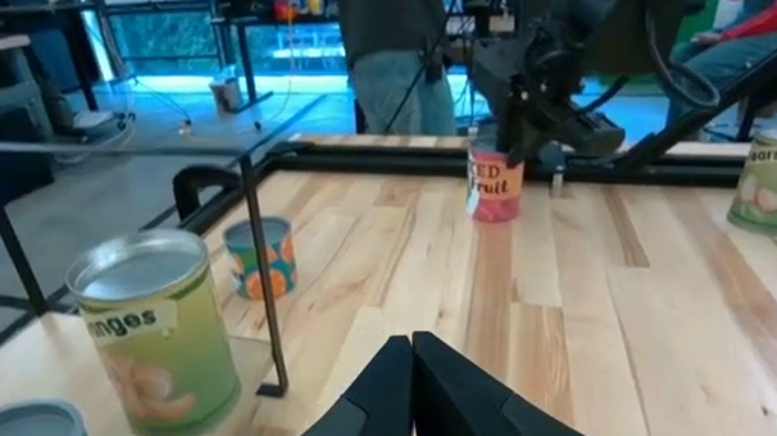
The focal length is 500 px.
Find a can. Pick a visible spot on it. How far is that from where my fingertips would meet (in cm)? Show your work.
Where the fingertips would meet: pixel (407, 355), depth ≈ 11.0 cm
Can: pixel (141, 287), depth ≈ 22.7 cm
Ahead = object depth − fingertip depth = 22.7 − 11.0 = 11.7 cm
Right of the fingertips ≈ -11.2 cm
Down from the fingertips ≈ -1.1 cm
Total distance = √(ahead² + right² + down²) = √(11.7² + (-11.2)² + (-1.1)²) = 16.2 cm
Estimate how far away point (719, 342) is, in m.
0.379
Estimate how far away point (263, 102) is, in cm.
469.8
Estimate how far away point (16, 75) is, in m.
3.443
